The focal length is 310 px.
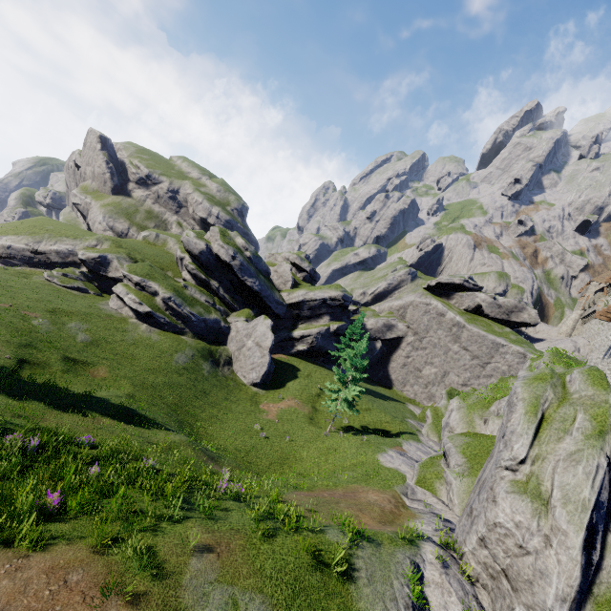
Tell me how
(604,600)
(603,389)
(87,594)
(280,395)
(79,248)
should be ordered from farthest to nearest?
(79,248) → (280,395) → (603,389) → (604,600) → (87,594)

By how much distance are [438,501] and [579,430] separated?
10031 millimetres

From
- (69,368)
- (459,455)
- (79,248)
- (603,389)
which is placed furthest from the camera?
(79,248)

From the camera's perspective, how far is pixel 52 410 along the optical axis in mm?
17359

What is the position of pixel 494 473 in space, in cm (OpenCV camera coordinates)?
(735, 653, 1191)

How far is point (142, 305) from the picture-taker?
119 feet

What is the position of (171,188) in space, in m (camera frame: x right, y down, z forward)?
(-28.81, -25.12, 65.62)

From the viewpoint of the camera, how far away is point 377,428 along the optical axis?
3591 centimetres

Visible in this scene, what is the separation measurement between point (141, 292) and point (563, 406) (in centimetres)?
4053

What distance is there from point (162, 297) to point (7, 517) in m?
32.9

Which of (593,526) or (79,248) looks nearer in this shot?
(593,526)

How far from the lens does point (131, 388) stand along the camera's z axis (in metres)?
26.0

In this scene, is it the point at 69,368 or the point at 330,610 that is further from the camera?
the point at 69,368

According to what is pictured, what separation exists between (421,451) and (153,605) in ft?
92.6

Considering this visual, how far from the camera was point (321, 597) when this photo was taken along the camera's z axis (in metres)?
8.39

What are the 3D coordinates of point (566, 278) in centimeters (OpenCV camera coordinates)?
(6581, -686, 7700)

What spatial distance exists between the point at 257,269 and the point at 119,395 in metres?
27.2

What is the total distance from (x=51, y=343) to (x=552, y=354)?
158 ft

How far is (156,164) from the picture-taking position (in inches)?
2724

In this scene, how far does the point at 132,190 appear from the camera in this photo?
6444cm

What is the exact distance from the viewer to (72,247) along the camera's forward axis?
1725 inches

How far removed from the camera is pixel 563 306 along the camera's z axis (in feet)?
236

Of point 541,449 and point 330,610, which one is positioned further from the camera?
point 541,449
